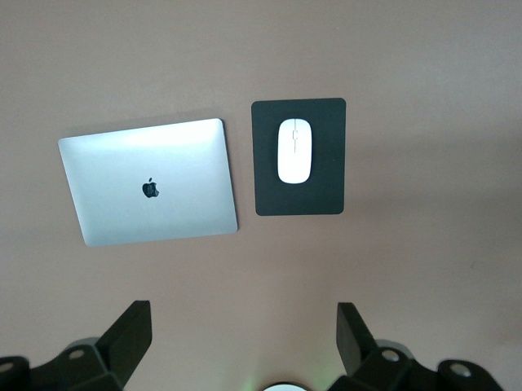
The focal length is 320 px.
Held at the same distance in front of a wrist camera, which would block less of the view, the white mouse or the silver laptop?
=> the white mouse
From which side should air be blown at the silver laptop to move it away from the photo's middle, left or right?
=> right
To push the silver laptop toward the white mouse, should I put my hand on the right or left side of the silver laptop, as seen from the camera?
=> left
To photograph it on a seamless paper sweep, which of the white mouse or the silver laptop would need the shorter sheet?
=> the white mouse
